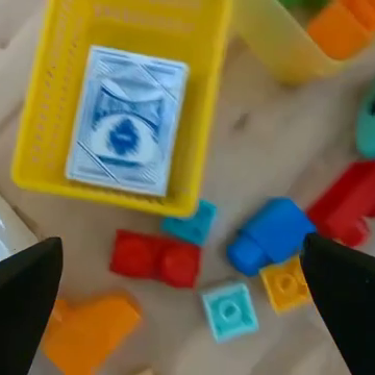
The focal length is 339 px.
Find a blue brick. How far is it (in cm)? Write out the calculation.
Location: (268, 231)
Opposite edges: (235, 269), (301, 210)
Size in pixels = sqrt((301 - 235)^2 + (269 - 210)^2) = 89 px
Actual size: about 6.2 cm
Depth = focal length * actual size / size in pixels = 339 * 6.2 / 89 = 23.6 cm
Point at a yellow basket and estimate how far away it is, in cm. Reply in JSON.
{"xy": [50, 124], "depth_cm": 22.5}
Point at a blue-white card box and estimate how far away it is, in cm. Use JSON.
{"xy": [126, 121], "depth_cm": 22.3}
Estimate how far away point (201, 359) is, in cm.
25.8
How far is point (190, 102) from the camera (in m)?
0.24
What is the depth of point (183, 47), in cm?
25.8
